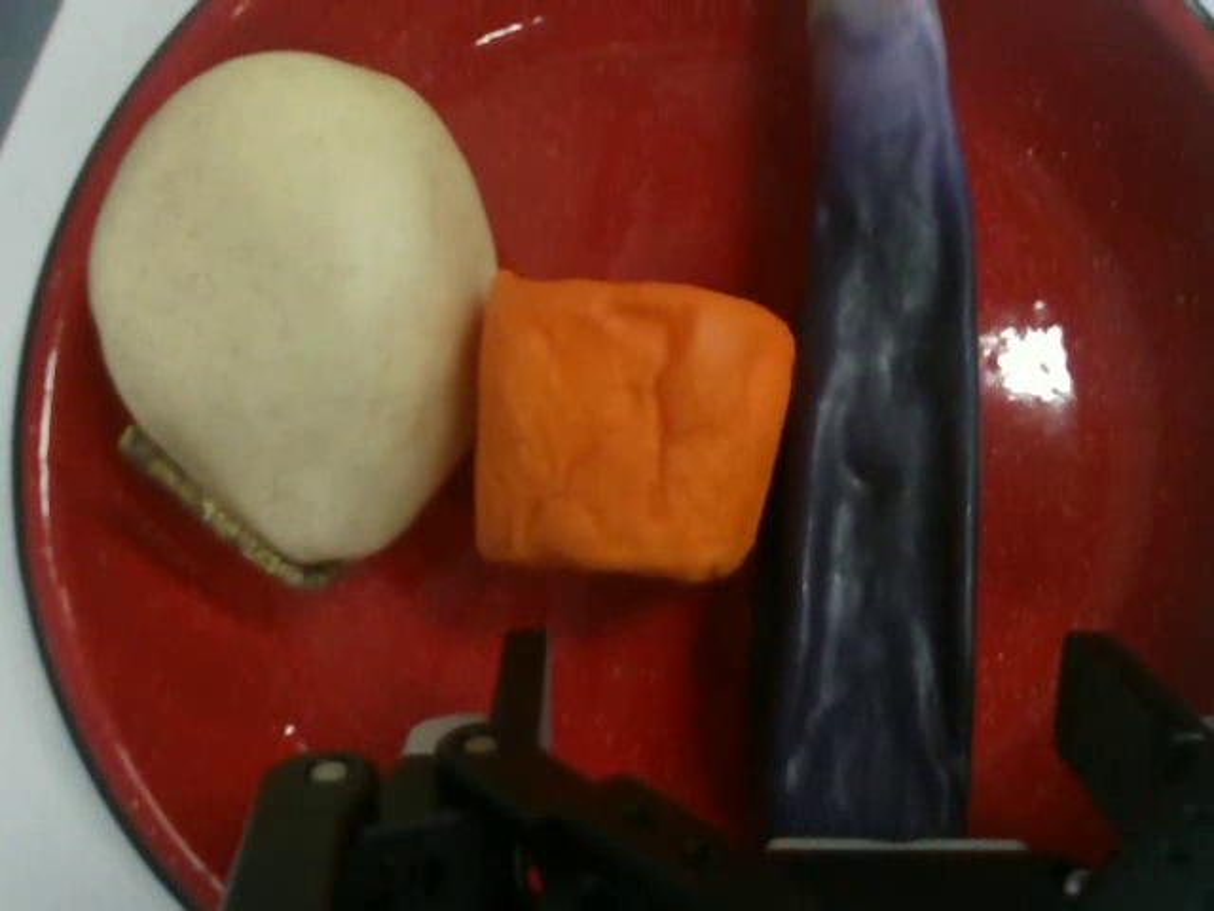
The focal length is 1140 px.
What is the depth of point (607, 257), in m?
0.245
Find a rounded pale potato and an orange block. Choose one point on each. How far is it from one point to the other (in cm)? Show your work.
Rounded pale potato: at (293, 264), depth ≈ 18.4 cm
Orange block: at (630, 418), depth ≈ 18.2 cm
Offset across the image ≈ 5.9 cm
Depth offset = 18.4 - 18.2 = 0.2 cm
Total distance = √(offset across the image² + depth offset²) = √(5.9² + 0.2²) = 5.9 cm
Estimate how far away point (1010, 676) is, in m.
0.226
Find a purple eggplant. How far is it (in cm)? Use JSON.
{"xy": [865, 625], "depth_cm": 20.0}
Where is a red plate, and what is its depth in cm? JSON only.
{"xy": [634, 137], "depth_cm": 24.7}
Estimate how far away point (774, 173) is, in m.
0.243
